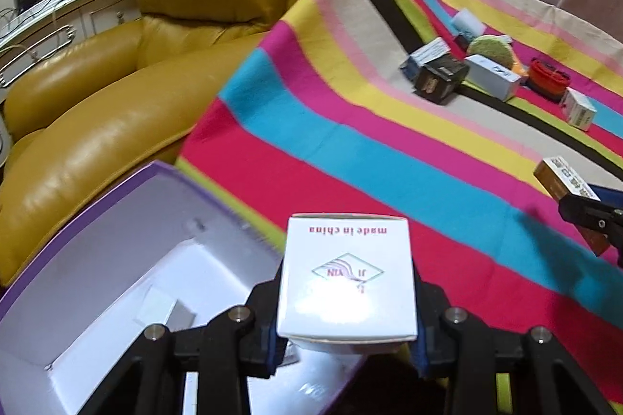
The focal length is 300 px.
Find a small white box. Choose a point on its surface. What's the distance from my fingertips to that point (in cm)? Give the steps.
Where the fingertips would meet: pixel (347, 265), depth ≈ 13.1 cm
Small white box: pixel (348, 297), depth ≈ 8.2 cm
Ahead = object depth − fingertip depth = 8.2 − 13.1 = -4.9 cm
Right of the fingertips ≈ 0.1 cm
Down from the fingertips ≈ -0.3 cm
Distance = √(ahead² + right² + down²) = √((-4.9)² + 0.1² + (-0.3)²) = 4.9 cm
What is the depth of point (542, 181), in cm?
18.2
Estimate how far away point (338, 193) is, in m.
0.234
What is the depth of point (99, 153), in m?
0.214
